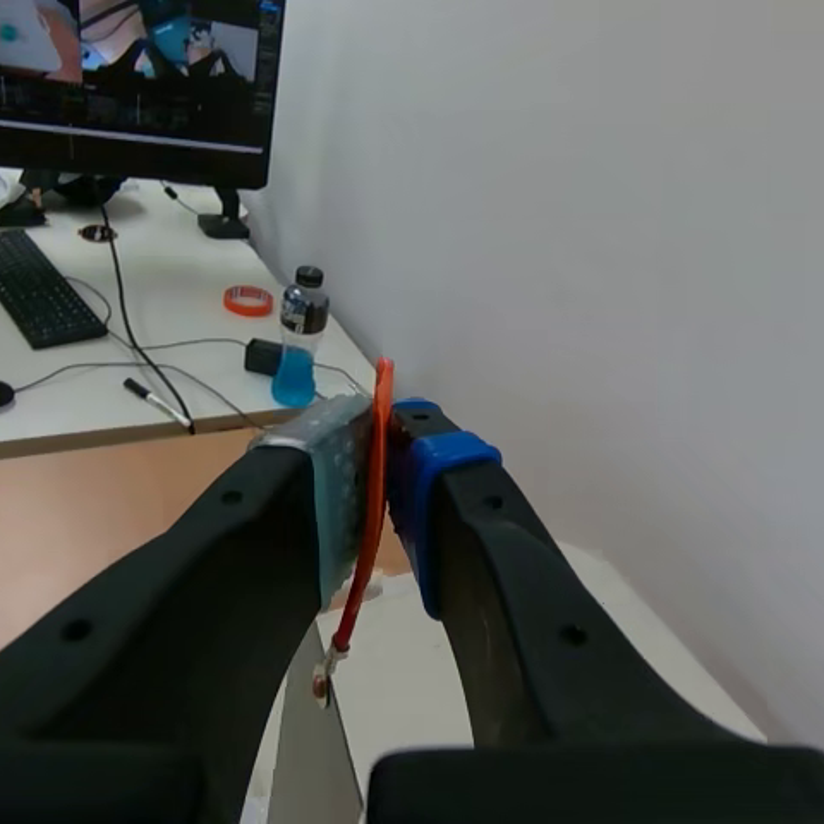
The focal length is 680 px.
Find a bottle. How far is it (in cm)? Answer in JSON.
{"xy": [306, 304], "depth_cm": 95.9}
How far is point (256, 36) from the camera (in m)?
1.17
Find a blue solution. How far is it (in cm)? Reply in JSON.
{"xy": [294, 381], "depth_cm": 104.9}
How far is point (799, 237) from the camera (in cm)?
57.6
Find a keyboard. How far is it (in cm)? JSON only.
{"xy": [43, 304], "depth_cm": 108.3}
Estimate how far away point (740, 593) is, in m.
0.67
